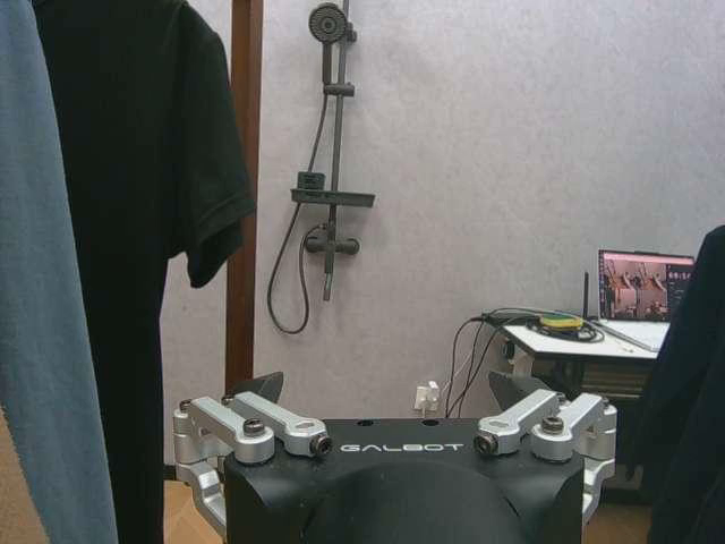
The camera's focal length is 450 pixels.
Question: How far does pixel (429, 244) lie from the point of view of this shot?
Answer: Roughly 164.2 centimetres.

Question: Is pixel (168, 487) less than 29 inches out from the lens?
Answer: No.

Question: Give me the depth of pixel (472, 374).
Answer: It's 168.6 centimetres away.

